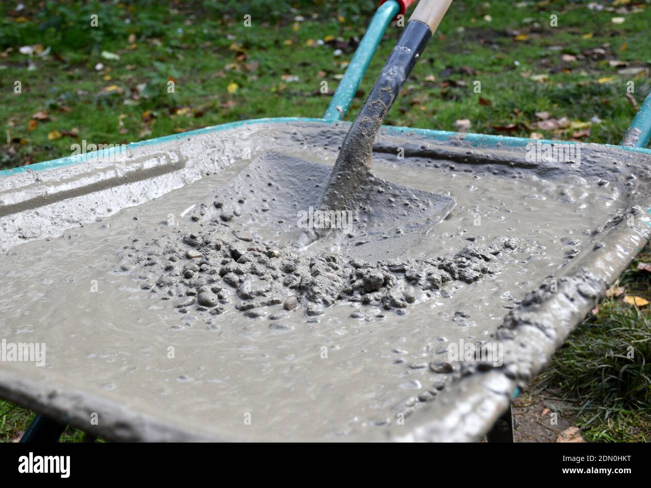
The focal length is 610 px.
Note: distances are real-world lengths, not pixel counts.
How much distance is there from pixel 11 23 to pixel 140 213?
190 inches

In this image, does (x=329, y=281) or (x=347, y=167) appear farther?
(x=347, y=167)

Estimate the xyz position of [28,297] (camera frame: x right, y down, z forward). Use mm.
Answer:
(-636, 114, 1299)

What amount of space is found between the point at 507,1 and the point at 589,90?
2.68m

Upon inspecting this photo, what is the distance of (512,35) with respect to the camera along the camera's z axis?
501 cm

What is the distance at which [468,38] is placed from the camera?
506cm

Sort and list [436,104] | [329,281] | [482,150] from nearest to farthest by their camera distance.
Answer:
[329,281]
[482,150]
[436,104]

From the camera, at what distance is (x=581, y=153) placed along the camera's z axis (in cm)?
168

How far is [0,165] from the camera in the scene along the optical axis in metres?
3.28

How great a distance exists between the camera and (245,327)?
1.19m

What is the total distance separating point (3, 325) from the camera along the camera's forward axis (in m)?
1.20

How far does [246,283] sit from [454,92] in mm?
2966

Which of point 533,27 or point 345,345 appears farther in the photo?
point 533,27

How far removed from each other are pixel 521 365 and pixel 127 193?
1332 millimetres

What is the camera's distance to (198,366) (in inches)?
41.5

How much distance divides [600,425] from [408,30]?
51.2 inches

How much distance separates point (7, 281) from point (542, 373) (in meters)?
1.64

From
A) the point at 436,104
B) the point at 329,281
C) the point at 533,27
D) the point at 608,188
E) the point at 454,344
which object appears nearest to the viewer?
the point at 454,344

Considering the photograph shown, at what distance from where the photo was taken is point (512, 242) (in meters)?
1.39

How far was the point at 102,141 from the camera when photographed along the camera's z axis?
3545 mm

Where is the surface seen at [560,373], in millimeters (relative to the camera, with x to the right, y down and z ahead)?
(766, 423, 1979)

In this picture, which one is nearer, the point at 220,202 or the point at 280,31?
the point at 220,202

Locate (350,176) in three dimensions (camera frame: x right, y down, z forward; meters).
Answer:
(0.07, -0.19, 1.70)
